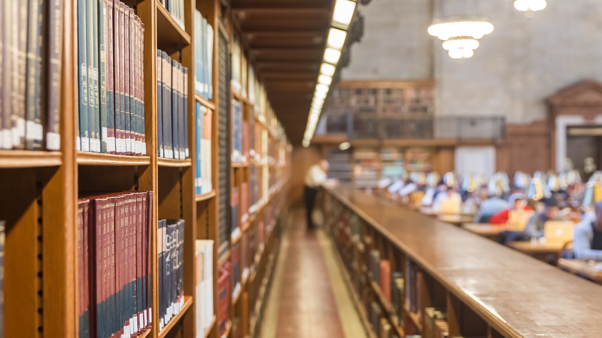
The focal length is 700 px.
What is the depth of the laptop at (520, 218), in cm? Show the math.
Endpoints: (509, 212), (534, 212)
Real span ≈ 29.9 cm
Span in pixels = 534 - 509 = 25 px
Depth = focal length * real span / span in pixels = 700 * 29.9 / 25 = 837.2 cm
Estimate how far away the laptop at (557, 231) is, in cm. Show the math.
Endpoints: (544, 231), (573, 231)
Real span ≈ 29.5 cm
Span in pixels = 573 - 544 = 29 px
Depth = focal length * real span / span in pixels = 700 * 29.5 / 29 = 712.1 cm
